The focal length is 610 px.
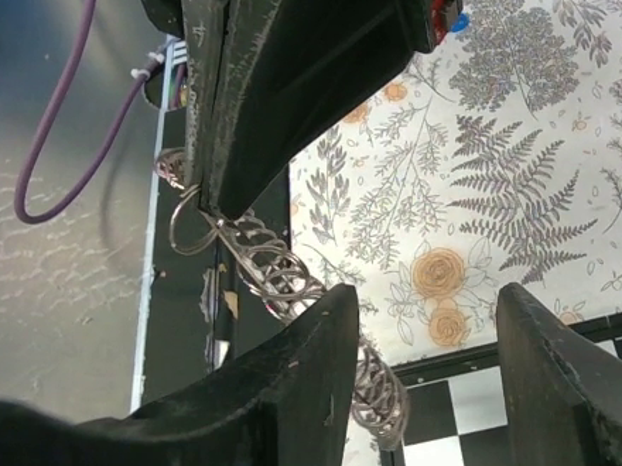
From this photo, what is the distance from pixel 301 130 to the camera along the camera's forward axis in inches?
7.60

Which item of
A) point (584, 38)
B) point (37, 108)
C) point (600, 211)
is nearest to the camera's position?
point (600, 211)

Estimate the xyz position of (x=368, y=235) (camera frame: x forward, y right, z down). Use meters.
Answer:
(0.475, 0.045, 0.002)

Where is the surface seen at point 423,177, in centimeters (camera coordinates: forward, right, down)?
(47.8, 8.9, -4.4)

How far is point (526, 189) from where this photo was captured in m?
0.437

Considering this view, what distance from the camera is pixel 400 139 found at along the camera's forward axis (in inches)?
19.71

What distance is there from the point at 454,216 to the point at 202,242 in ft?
0.667

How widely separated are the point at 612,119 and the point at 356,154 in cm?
20.7

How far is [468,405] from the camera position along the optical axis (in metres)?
0.373

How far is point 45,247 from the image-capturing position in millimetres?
602

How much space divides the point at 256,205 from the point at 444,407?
0.785 feet

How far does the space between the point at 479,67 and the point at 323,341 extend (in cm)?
44.6

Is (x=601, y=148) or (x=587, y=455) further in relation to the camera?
(x=601, y=148)

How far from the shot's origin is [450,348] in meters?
0.413

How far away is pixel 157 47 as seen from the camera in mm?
668

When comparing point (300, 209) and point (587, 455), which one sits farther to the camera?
point (300, 209)

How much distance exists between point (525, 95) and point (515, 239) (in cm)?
12.8

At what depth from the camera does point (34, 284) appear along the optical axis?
58.7 centimetres

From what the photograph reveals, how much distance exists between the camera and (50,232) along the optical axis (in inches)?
24.00

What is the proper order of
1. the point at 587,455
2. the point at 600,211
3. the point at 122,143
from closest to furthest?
the point at 587,455
the point at 600,211
the point at 122,143

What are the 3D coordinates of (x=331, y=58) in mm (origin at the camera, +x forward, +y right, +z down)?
(179, 6, -51)

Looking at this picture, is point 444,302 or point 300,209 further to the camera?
point 300,209

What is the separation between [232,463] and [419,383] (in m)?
0.348
